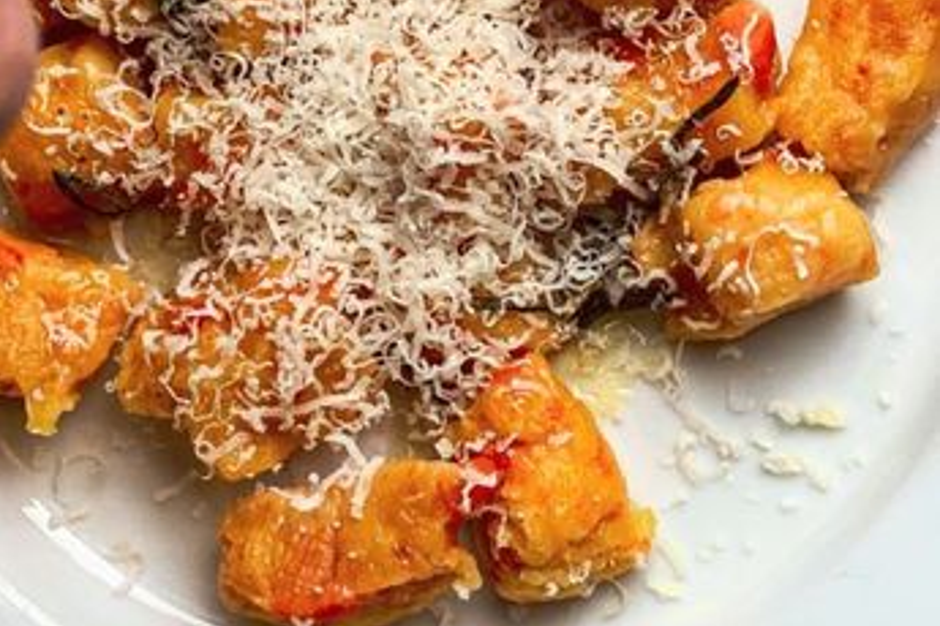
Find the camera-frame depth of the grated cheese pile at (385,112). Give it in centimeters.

45.5

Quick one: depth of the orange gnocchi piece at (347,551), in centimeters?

44.3

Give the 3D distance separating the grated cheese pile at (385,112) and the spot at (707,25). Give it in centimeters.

4.5

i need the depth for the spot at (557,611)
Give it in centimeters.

45.4

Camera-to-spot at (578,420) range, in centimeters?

44.6

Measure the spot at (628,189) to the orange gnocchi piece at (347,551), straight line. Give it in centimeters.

6.3

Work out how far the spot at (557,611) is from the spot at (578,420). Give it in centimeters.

2.8

